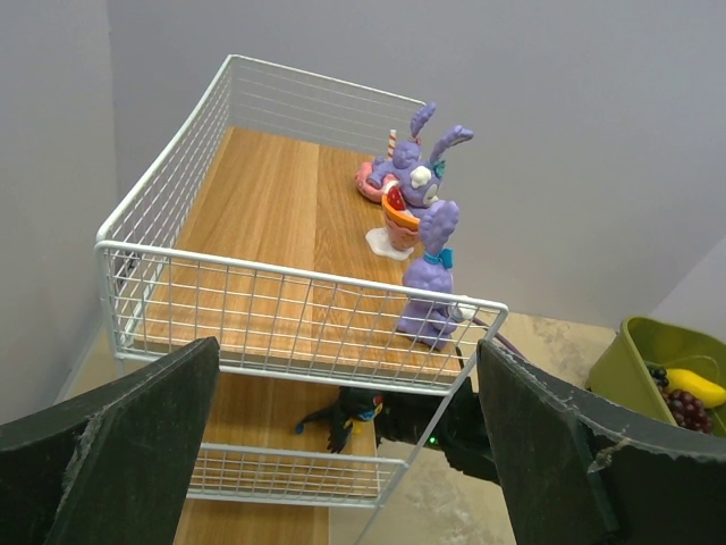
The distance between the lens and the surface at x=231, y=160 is three hundred ninety-four millimetres.
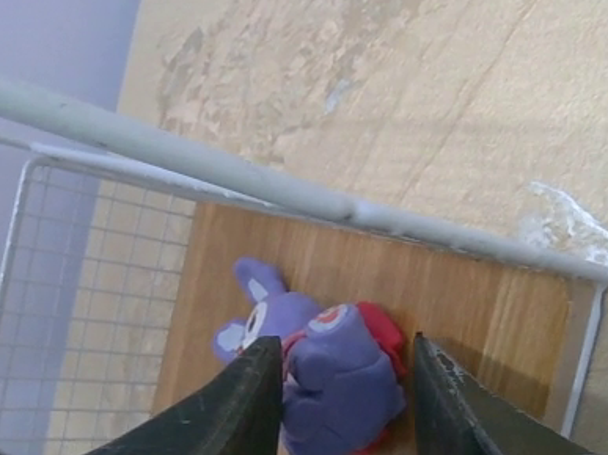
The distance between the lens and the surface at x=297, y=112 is two hundred fifty-four millimetres.
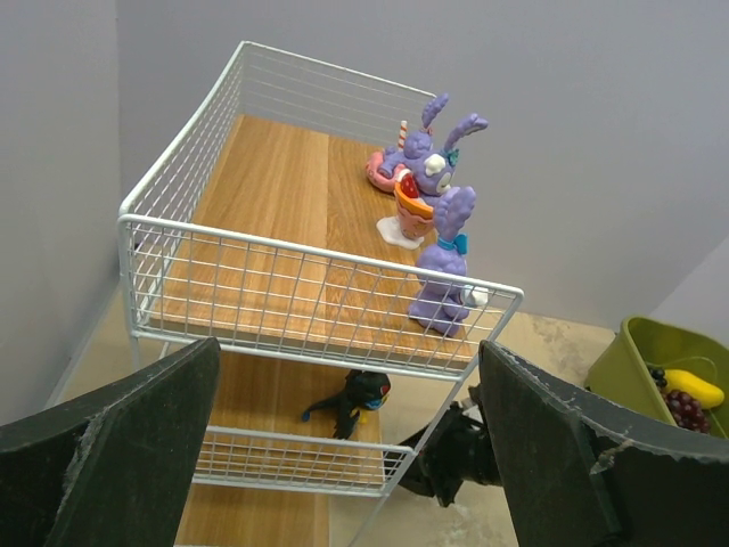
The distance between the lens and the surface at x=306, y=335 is two hundred forty-seven millimetres.
